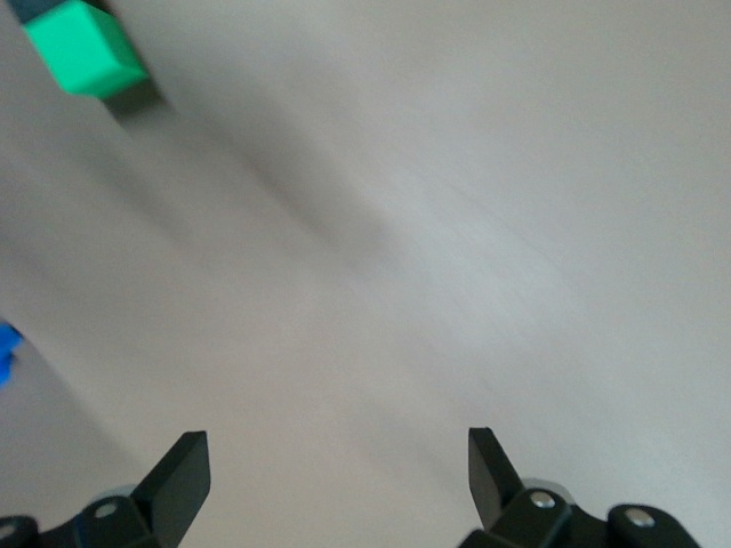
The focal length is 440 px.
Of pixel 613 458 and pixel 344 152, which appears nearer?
pixel 344 152

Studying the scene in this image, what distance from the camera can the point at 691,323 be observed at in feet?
1.11

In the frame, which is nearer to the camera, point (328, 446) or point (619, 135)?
point (619, 135)

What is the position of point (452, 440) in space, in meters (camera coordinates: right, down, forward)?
(0.069, 0.135, 0.361)

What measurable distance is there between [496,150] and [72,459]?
401 mm

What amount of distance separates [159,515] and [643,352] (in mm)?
355

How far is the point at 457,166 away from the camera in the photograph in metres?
0.30

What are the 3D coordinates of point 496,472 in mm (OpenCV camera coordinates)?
(35, 53, 119)

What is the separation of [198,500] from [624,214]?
31.2cm

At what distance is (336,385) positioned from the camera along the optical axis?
0.34 metres

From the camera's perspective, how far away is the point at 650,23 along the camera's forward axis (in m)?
0.27

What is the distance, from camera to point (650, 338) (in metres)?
0.34

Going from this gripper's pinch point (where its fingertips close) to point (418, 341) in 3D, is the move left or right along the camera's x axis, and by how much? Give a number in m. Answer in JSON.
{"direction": "right", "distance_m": 0.049}

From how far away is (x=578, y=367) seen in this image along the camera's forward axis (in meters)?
0.34

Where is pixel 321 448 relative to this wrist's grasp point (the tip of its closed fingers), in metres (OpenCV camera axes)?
(-0.027, 0.080, 0.194)

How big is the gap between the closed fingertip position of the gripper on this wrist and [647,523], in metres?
0.10

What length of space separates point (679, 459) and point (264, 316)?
0.37 metres

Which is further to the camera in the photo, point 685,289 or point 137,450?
point 137,450

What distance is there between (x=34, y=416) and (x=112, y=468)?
7.1 cm

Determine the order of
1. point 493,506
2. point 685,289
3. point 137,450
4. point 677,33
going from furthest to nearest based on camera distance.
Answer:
point 137,450 → point 685,289 → point 677,33 → point 493,506

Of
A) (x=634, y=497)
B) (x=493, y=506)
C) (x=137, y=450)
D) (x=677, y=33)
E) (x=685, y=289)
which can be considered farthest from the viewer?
(x=634, y=497)

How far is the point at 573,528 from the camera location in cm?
9.9

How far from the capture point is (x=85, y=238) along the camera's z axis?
0.982 feet

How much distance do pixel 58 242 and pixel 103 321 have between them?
0.06 meters

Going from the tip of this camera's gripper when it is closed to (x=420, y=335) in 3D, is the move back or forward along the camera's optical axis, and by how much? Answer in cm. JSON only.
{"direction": "forward", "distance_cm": 16.8}

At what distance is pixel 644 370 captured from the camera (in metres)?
0.35

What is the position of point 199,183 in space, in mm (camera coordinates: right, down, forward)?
(-112, -61, 292)
